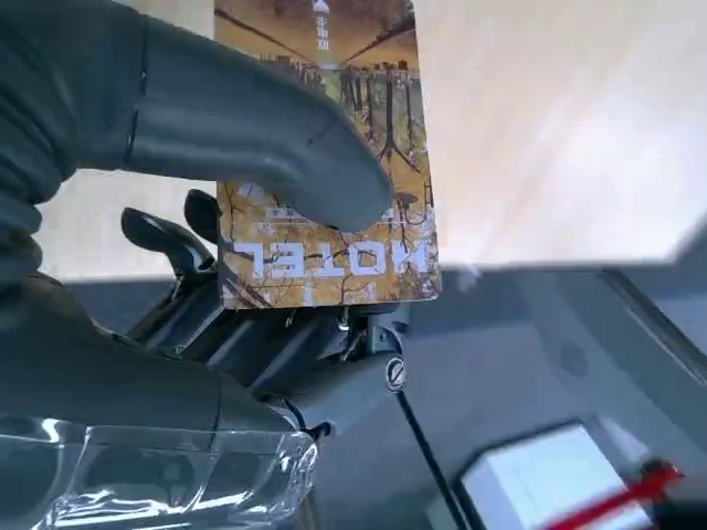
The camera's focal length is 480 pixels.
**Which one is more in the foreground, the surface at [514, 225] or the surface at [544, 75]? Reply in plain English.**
The nearer to the camera, of the surface at [514, 225] and the surface at [544, 75], is the surface at [544, 75].

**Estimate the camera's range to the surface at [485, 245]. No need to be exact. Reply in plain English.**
The surface at [485, 245] sits 353 mm from the camera.

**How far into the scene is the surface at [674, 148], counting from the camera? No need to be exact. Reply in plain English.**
The depth of the surface at [674, 148] is 359 mm.

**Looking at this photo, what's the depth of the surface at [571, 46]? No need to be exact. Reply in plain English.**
In this image, the depth of the surface at [571, 46] is roughly 260 mm.

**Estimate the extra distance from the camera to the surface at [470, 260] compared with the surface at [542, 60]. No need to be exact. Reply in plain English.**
The extra depth of the surface at [470, 260] over the surface at [542, 60] is 98 mm.

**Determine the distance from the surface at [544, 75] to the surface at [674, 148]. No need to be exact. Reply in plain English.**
distance from the surface at [544, 75] to the surface at [674, 148] is roughly 169 mm

